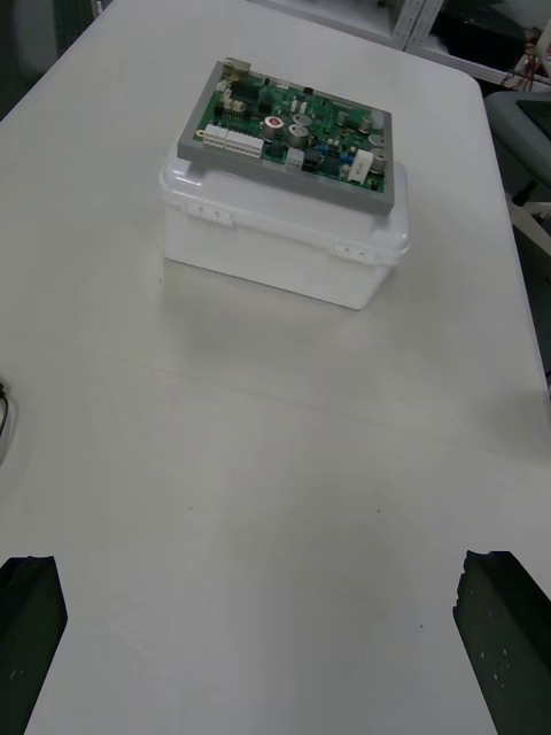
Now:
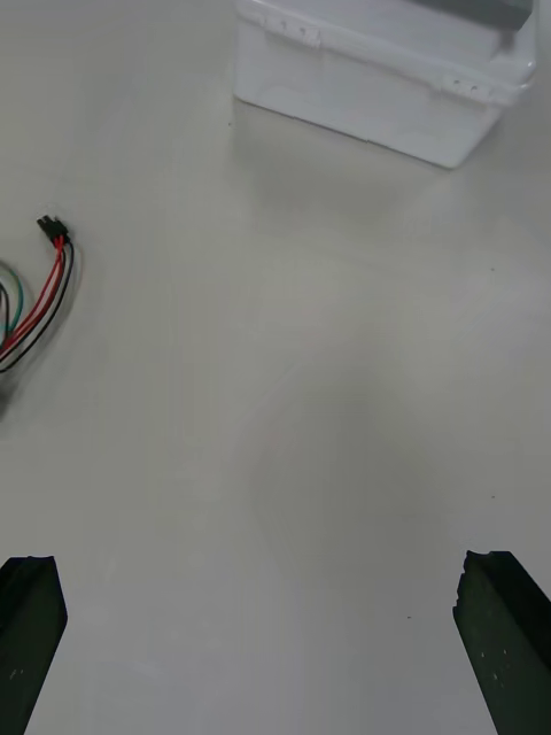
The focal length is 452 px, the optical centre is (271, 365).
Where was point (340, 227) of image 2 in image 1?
[261, 368]
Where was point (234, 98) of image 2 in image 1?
[165, 258]
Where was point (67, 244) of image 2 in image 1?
[2, 398]
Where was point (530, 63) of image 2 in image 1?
[405, 235]
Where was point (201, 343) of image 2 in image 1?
[130, 488]
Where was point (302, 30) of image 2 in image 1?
[217, 213]
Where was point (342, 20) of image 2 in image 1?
[248, 207]
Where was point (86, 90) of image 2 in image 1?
[31, 256]
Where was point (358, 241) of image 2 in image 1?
[278, 380]
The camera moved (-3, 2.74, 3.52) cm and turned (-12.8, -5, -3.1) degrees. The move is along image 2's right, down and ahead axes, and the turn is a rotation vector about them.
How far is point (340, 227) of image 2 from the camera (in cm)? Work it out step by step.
Match in image 1: (261, 368)
Lens distortion: small
Corrected for the turn = (261, 368) rotated by (12.8, 5, 3.1) degrees = (304, 266)
Shift in y = 266 − 227 = 39 px
Pixels from centre = 266 − 365 = -99 px
Depth = (focal length × move down − pixels from centre × move ahead) / shift = (452 × 2.74 − (-99) × 3.52) / 39 = (1238.48 − (-348.48)) / 39 = 1586.96 / 39 = 40.7 cm
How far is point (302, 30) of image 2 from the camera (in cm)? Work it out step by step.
Match in image 1: (217, 213)
Lens distortion: too large to triangulate
Estimated depth ≈ 35.1 cm
